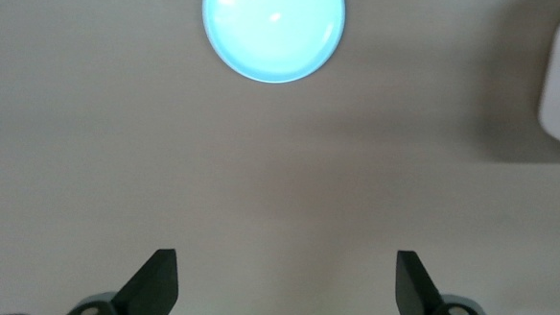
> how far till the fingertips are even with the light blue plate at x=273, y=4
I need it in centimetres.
35.7 centimetres
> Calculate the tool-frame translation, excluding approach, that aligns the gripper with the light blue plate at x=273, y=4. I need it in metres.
left by 0.039 metres; up by 0.203 metres
